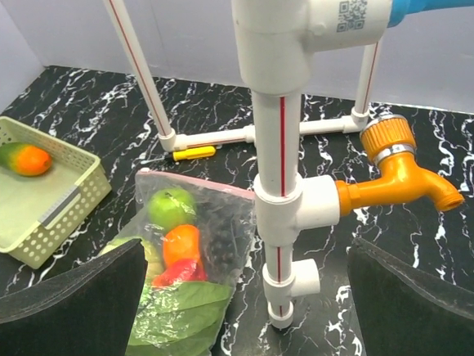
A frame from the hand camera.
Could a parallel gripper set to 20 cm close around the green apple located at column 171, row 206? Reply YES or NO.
YES.
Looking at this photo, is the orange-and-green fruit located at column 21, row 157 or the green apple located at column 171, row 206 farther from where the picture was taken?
The orange-and-green fruit.
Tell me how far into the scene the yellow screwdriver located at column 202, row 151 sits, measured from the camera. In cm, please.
69.8 cm.
